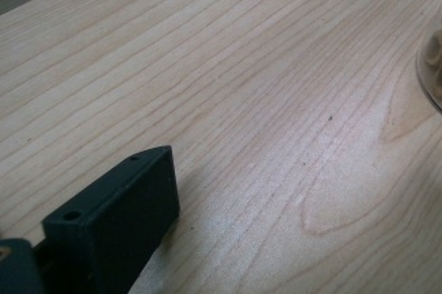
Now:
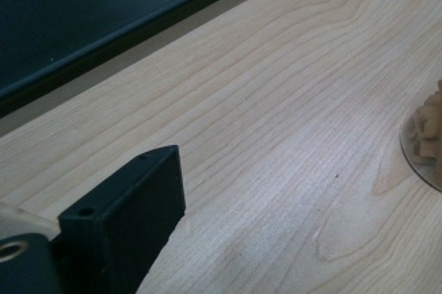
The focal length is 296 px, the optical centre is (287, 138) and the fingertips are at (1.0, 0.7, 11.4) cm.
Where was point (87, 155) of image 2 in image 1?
out of view
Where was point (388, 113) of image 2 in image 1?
[399, 36]
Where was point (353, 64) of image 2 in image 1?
out of view
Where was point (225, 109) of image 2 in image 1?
[180, 37]
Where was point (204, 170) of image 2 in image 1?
[146, 115]
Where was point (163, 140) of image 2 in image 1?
[94, 78]
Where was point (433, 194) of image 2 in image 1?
out of view
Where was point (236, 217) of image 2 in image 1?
[188, 176]
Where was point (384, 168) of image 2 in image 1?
[396, 107]
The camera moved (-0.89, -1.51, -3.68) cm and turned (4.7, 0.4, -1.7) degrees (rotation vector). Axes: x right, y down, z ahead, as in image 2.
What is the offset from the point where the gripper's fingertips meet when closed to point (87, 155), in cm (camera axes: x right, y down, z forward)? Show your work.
Match in image 1: out of view, so can't triangulate
Depth by eye: about 13.4 cm
Right of the camera = (x - centre x) * depth / focal length = (87 - 287) * 13.4 / 296 = -9.1 cm
Down from the camera = (y - centre y) * depth / focal length = (155 - 138) * 13.4 / 296 = 0.8 cm
Offset = (right, down, depth) - fingertips = (-9.1, 0.8, 13.4) - (1.0, 0.7, 11.4) = (-10.1, 0.1, 2.0) cm
Between the fingers? no
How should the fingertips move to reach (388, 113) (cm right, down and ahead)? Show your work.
Match in image 1: (399, 36)
Lens distortion: small
Without the rotation = (399, 36) rotated by (-4.7, -0.4, 1.7) degrees = (397, 66)
Parallax in y = 66 - 113 = -47 px
Pixels from centre = 66 - 138 = -72 px
Depth = (focal length * move down - pixels from centre * move ahead) / parallax = (296 * (-1.51) - (-72) * (-3.68)) / (-47) = (-446.96 - 264.96) / (-47) = -711.92 / (-47) = 15.1 cm
Right of the camera = (x - centre x) * depth / focal length = (388 - 287) * 15.1 / 296 = 5.2 cm
Down from the camera = (y - centre y) * depth / focal length = (113 - 138) * 15.1 / 296 = -1.3 cm
Offset = (right, down, depth) - fingertips = (5.2, -1.3, 15.1) - (1.0, 0.7, 11.4) = (4.2, -2.0, 3.7) cm
Between the fingers? no
